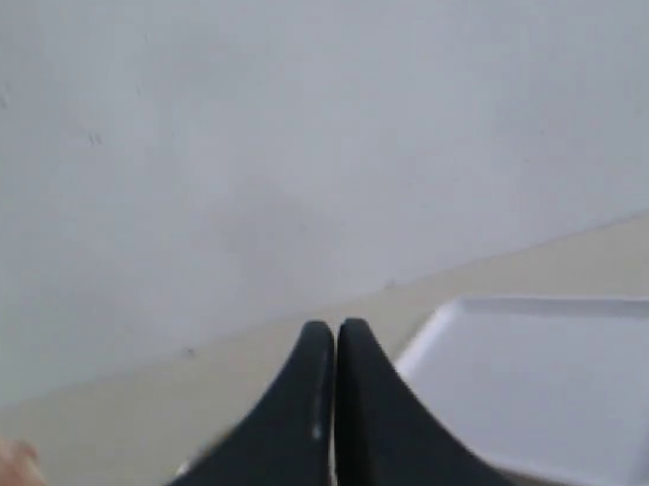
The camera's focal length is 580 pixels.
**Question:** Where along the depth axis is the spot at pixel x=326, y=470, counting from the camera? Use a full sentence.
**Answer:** As far as I can tell, the spot at pixel x=326, y=470 is 72 mm from the camera.

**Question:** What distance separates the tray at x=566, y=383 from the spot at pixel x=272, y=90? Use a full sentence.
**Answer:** The distance of the tray at x=566, y=383 from the spot at pixel x=272, y=90 is about 424 mm.

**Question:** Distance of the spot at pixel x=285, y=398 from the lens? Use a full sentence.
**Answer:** As far as I can tell, the spot at pixel x=285, y=398 is 87 mm from the camera.

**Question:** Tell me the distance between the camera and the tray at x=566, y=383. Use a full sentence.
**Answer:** Along the camera's viewing axis, the tray at x=566, y=383 is 463 mm out.

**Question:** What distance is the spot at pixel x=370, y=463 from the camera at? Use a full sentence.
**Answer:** Seen from the camera, the spot at pixel x=370, y=463 lies at a depth of 72 mm.

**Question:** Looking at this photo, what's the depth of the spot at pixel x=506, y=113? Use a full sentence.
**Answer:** The range from the camera to the spot at pixel x=506, y=113 is 604 mm.

